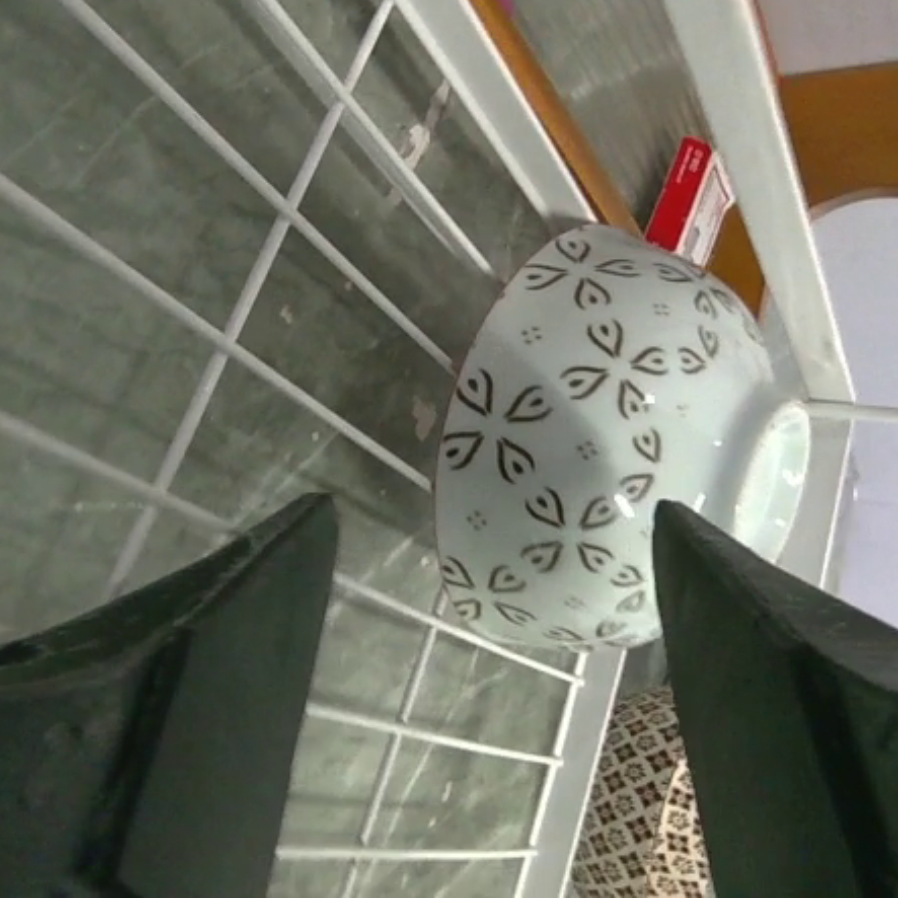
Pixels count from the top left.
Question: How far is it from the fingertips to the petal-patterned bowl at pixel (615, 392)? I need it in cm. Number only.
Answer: 3.3

